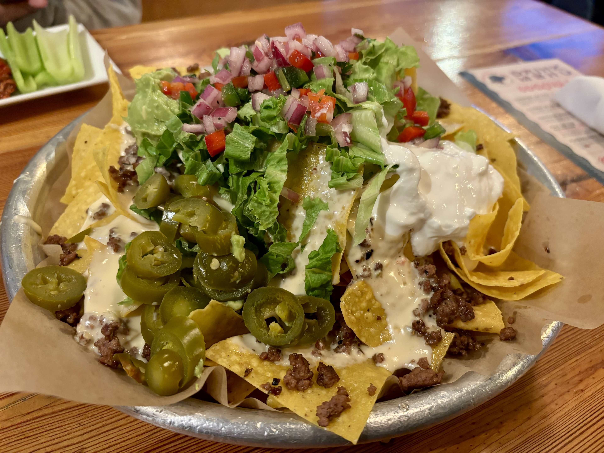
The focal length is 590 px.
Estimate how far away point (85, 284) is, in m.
0.297
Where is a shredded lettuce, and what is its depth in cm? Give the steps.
Position in the image: (368, 205)
Edge pixels: (353, 244), (388, 165)
Size in pixels = √((388 - 353)² + (244 - 165)²) = 86 px
Physical size ≈ 4.2 cm
Depth = focal length × physical size / size in pixels = 590 × 4.2 / 86 = 28.8 cm
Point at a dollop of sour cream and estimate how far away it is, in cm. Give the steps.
Position in the image: (436, 194)
Edge pixels: (374, 214), (498, 172)
Size in pixels = √((498 - 374)² + (214 - 172)²) = 131 px
Physical size ≈ 6.8 cm
Depth = focal length × physical size / size in pixels = 590 × 6.8 / 131 = 30.6 cm
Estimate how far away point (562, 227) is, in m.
0.327
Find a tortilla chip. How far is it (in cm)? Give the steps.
Position in the image: (314, 393)
Edge pixels: (206, 353), (373, 406)
Size in pixels = √((373 - 206)² + (406 - 353)²) = 175 px
Physical size ≈ 7.8 cm
Depth = focal length × physical size / size in pixels = 590 × 7.8 / 175 = 26.3 cm
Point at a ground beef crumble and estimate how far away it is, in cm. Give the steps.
Position in the image: (109, 345)
Edge pixels: (109, 366), (110, 322)
Size in pixels = √((110 - 109)² + (366 - 322)²) = 44 px
Physical size ≈ 2.1 cm
Depth = focal length × physical size / size in pixels = 590 × 2.1 / 44 = 28.2 cm
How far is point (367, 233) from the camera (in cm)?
29.7
